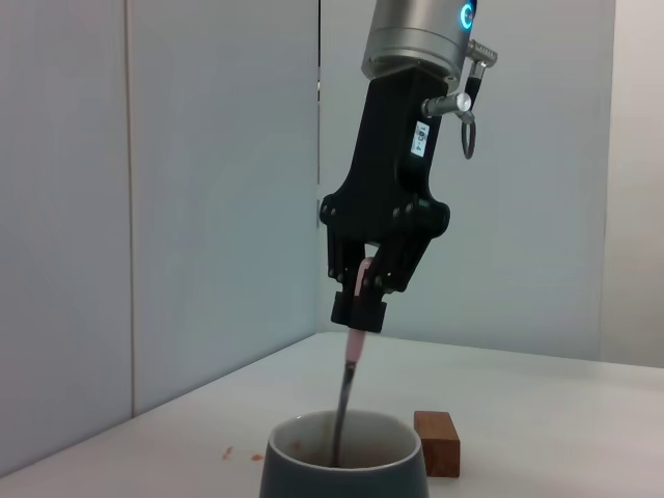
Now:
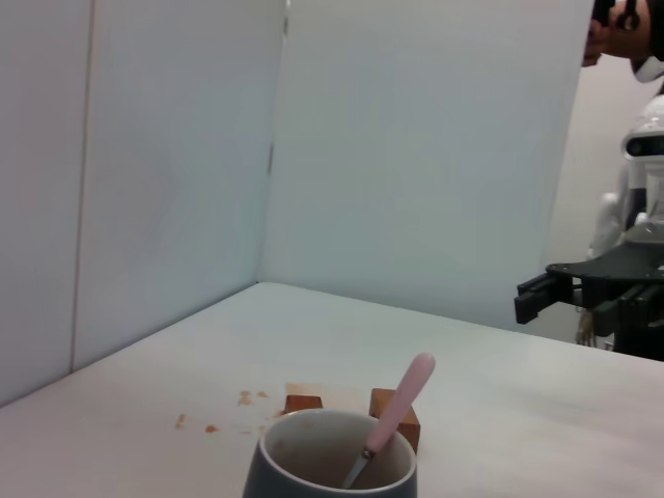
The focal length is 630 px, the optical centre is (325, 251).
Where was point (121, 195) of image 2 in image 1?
[170, 250]
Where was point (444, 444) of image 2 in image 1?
[491, 463]
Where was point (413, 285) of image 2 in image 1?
[470, 323]
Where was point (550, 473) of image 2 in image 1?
[604, 484]
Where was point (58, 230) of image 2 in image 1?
[111, 283]
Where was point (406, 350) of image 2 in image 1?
[461, 382]
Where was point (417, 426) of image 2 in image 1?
[457, 442]
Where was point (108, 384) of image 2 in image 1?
[164, 425]
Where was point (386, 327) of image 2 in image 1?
[442, 363]
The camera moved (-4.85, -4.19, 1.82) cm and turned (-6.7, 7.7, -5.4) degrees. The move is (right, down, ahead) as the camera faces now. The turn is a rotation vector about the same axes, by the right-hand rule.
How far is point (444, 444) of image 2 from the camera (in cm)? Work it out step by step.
In image 1: (491, 463)
Lens distortion: small
Corrected for the turn = (491, 463) rotated by (6.7, -7.7, 5.4) degrees = (383, 390)
Shift in x = 383 − 444 = -61 px
Pixels from centre = 383 − 325 = 58 px
Depth = (focal length × move right − pixels from centre × move ahead) / shift = (630 × (-4.85) − 58 × 1.82) / (-61) = (-3055.5 − 105.56) / (-61) = -3161.06 / (-61) = 51.8 cm
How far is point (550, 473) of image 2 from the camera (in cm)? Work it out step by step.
In image 1: (604, 484)
Lens distortion: small
Corrected for the turn = (604, 484) rotated by (6.7, -7.7, 5.4) degrees = (482, 414)
Shift in x = 482 − 550 = -68 px
Pixels from centre = 482 − 325 = 157 px
Depth = (focal length × move right − pixels from centre × move ahead) / shift = (630 × (-4.85) − 157 × 1.82) / (-68) = (-3055.5 − 285.74) / (-68) = -3341.24 / (-68) = 49.1 cm
